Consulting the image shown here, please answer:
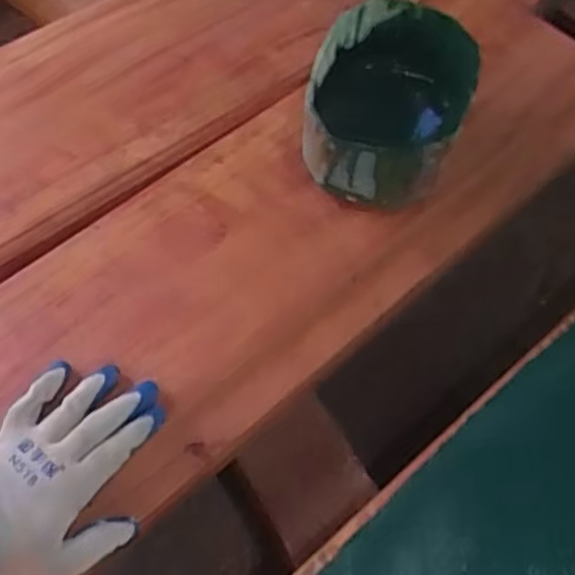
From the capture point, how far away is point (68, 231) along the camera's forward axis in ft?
2.115

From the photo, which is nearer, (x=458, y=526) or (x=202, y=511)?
(x=458, y=526)

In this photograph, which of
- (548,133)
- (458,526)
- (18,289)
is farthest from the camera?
(548,133)

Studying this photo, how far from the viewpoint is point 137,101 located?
734 mm

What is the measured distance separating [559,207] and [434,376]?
0.242 metres

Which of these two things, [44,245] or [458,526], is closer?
[458,526]

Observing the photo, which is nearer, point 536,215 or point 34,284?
point 34,284

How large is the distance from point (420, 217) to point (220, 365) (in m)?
0.240

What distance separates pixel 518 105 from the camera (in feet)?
2.551

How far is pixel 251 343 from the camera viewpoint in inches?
23.40

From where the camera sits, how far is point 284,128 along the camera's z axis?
71.8 centimetres

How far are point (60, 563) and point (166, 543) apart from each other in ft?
0.562

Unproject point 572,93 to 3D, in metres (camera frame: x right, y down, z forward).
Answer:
(0.310, -0.211, 0.788)

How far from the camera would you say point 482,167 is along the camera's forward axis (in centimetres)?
72.1

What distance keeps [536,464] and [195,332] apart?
288mm

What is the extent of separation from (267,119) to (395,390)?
32.6 cm

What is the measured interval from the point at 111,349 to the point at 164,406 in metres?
0.068

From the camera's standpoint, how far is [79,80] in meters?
0.737

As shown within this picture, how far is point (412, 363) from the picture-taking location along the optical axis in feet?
2.589

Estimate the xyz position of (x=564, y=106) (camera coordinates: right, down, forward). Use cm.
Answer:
(29.7, -19.5, 77.8)

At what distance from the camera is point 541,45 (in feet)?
2.598

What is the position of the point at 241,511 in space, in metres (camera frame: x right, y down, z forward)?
(-0.044, 0.211, 0.668)

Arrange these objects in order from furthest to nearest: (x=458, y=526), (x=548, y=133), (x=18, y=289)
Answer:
(x=548, y=133) → (x=18, y=289) → (x=458, y=526)
